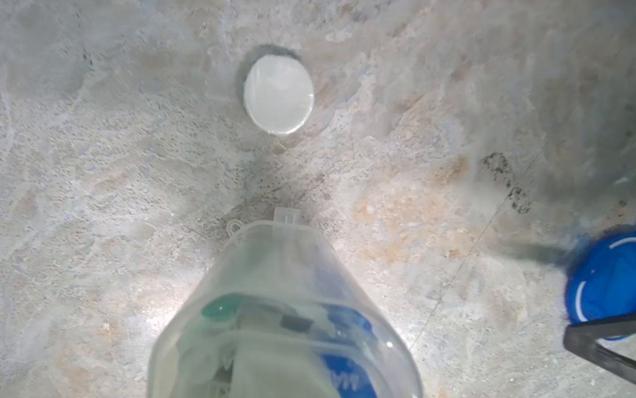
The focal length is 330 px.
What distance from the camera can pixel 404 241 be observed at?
0.890 feet

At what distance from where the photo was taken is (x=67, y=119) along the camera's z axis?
0.684ft

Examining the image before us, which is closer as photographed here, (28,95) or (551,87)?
(28,95)

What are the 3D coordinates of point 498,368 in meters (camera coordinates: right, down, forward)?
(0.154, 0.140, 0.304)

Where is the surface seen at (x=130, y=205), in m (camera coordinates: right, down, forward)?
(-0.135, 0.004, 0.223)

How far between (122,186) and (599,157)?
0.36 m

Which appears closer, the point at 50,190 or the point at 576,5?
the point at 50,190

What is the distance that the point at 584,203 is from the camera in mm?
300

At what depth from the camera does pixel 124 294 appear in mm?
227

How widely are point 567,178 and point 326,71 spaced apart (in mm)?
204

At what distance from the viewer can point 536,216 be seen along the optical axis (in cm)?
29.3

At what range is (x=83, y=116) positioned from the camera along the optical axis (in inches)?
8.29

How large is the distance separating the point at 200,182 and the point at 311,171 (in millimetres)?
81

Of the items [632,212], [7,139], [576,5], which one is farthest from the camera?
[632,212]

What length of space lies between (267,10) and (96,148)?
0.14 meters

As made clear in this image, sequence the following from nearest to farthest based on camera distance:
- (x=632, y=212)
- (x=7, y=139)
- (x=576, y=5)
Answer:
1. (x=7, y=139)
2. (x=576, y=5)
3. (x=632, y=212)

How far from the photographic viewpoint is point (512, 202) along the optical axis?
287mm

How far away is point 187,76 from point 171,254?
11.7cm

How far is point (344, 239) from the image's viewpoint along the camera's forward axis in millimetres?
261

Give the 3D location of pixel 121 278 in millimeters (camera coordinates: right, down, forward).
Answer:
(-147, 56, 226)

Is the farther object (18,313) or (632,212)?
(632,212)

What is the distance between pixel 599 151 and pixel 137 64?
345 millimetres

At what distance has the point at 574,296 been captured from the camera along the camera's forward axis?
300 millimetres
